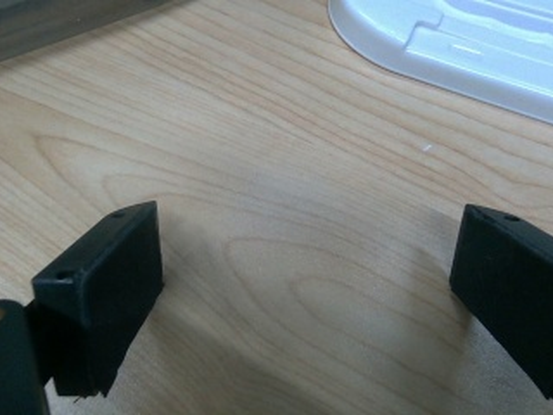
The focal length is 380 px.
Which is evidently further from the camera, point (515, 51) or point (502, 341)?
point (515, 51)

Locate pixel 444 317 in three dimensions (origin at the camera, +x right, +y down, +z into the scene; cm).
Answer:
(4.4, 2.8, 9.8)

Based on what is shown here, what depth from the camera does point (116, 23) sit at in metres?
0.15

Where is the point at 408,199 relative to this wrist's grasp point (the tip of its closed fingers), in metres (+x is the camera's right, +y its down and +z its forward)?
(0.033, -0.009, 0.001)

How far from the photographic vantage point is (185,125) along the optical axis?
0.13 metres

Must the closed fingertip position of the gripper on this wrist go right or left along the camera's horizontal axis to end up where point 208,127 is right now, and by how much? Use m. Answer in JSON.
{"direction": "left", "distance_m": 0.029}

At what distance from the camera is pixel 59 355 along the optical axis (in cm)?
6.1

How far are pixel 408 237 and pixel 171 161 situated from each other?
0.248 feet

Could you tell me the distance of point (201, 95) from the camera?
13.2cm

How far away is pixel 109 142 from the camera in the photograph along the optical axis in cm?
12.2

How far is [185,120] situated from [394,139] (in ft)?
0.23

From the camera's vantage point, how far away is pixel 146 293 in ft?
0.27

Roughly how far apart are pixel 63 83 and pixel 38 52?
0.071 ft

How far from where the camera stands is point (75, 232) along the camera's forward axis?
10.7 cm

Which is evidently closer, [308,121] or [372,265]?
[372,265]

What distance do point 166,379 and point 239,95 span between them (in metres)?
0.09

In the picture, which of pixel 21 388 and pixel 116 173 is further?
pixel 116 173

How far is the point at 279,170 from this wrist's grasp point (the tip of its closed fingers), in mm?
20

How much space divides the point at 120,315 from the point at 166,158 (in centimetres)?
6.2

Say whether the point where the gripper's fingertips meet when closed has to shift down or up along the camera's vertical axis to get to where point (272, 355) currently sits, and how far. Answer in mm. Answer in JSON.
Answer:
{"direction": "down", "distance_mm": 30}

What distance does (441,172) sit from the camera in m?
0.12

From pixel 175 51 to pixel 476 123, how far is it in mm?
112

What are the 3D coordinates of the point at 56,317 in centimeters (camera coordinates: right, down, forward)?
(-3.6, 1.8, 6.0)

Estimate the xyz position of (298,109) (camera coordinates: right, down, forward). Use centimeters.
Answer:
(0.7, -3.4, 13.0)

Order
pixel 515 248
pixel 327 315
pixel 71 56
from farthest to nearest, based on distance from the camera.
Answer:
1. pixel 71 56
2. pixel 327 315
3. pixel 515 248

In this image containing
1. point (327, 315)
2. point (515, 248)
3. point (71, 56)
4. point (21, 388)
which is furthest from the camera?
point (71, 56)

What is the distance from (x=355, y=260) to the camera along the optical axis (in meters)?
0.10
